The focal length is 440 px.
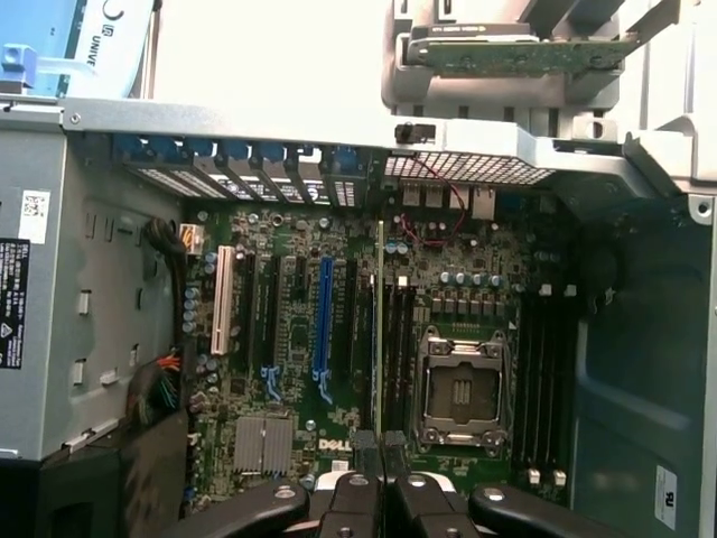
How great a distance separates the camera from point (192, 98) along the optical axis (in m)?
0.38

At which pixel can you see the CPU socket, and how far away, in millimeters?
[462,387], 357 millimeters

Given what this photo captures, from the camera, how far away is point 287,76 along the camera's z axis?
1.255ft

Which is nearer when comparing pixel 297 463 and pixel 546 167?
pixel 546 167

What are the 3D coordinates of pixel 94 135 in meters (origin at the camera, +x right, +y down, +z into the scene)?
(-0.144, -0.076, 0.239)

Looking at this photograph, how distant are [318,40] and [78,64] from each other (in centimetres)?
20.3

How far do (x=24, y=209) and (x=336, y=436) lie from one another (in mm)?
263

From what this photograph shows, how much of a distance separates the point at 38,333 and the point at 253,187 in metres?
0.15

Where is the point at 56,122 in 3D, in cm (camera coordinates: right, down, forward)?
(-14.8, -7.4, 21.4)

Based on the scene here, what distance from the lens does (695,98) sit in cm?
38.9

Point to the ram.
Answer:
(381, 325)

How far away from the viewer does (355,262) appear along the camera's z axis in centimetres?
35.7

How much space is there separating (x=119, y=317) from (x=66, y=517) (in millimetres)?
112

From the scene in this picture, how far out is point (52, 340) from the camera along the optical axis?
0.714ft

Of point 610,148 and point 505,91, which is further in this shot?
point 505,91

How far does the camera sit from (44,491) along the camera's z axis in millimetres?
213

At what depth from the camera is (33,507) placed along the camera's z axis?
0.21m

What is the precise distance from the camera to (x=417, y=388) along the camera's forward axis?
14.08 inches

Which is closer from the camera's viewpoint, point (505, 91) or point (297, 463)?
point (297, 463)
